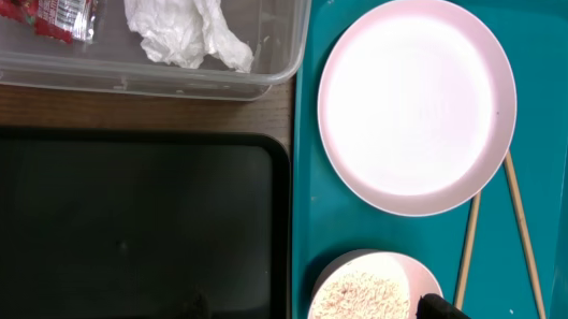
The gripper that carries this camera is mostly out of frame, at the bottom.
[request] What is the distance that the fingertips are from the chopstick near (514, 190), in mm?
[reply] Distance is 324 millimeters.
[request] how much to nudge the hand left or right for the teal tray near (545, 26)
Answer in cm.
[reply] Close to 22.8 centimeters to the right.
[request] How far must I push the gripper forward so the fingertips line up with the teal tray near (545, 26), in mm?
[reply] 305 millimeters forward.
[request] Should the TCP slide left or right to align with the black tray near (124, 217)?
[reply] Looks like left.
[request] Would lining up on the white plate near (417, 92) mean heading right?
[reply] yes
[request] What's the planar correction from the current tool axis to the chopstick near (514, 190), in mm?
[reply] To center the chopstick near (514, 190) on the tool axis, the gripper moves 201 millimeters to the right and 86 millimeters down.
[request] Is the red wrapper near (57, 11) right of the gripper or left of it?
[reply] Left!
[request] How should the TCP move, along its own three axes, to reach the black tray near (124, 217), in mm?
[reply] The TCP reaches the black tray near (124, 217) after a tool-frame translation of 156 millimeters to the left, 77 millimeters down and 172 millimeters forward.
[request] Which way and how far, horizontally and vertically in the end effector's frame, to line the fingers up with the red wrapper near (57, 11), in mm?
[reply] Move the gripper 181 millimeters to the left and 75 millimeters up.
